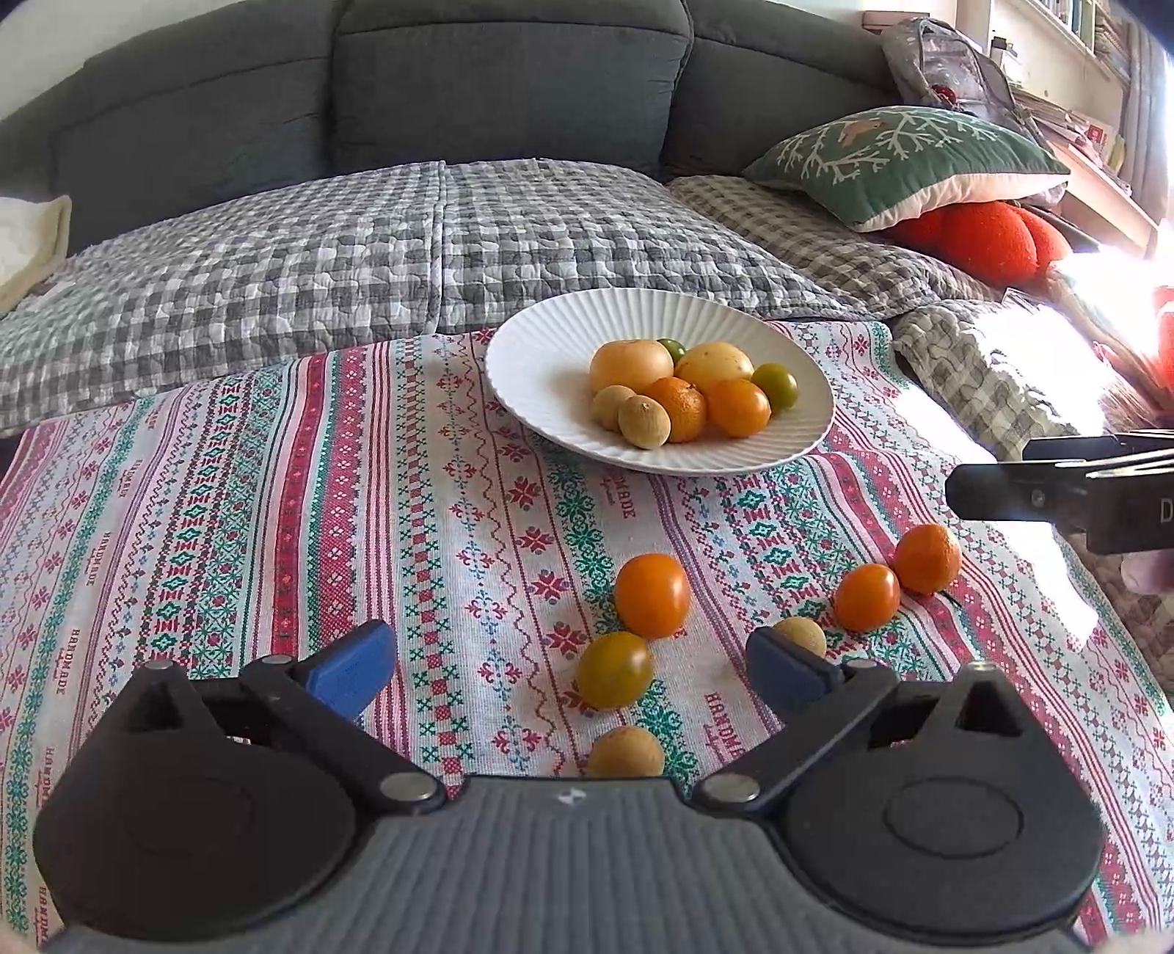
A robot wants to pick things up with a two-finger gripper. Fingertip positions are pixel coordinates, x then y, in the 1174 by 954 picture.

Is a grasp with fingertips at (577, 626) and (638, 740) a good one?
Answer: Yes

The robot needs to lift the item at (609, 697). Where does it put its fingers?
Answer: [[550, 665], [675, 693]]

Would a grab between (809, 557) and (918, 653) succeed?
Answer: Yes

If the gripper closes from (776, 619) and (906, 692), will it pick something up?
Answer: No

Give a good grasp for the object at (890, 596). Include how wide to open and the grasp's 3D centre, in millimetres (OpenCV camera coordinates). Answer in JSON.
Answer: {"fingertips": [[818, 608], [903, 602]], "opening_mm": 51, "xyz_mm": [139, 49, 230]}

